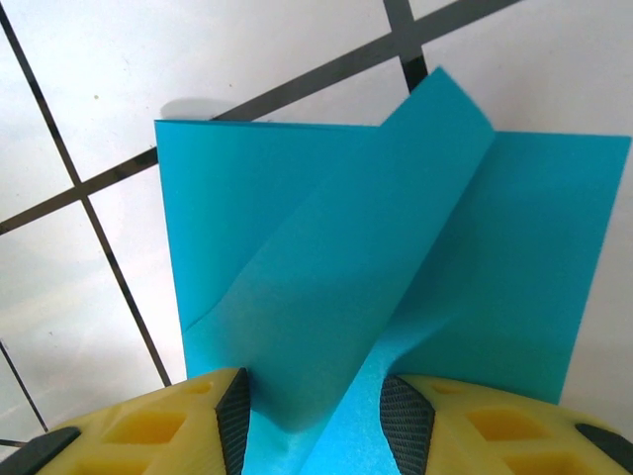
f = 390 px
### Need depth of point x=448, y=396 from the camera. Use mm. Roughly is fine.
72 millimetres.

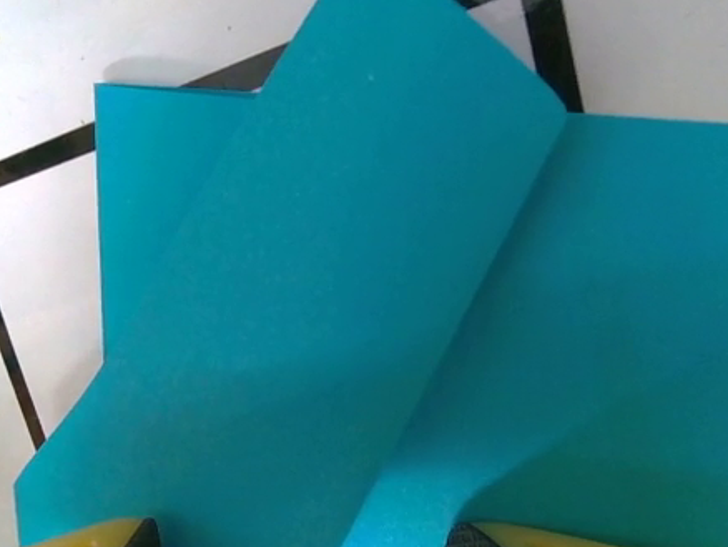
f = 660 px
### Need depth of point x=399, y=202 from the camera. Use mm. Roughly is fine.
69 millimetres.

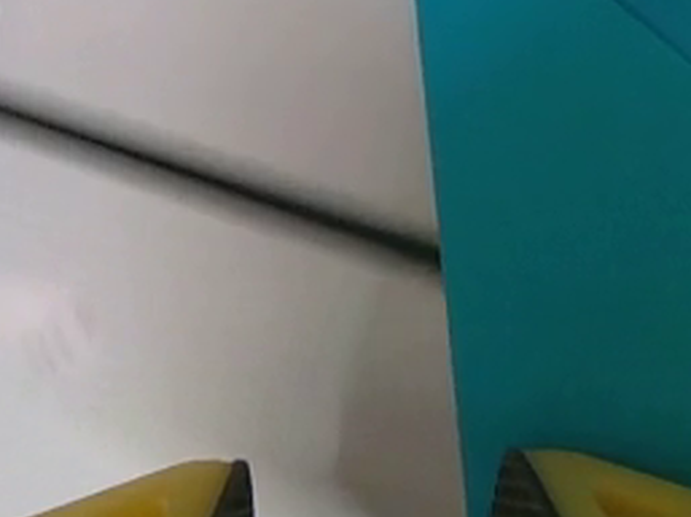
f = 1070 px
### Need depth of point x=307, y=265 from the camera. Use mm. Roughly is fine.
102 millimetres.

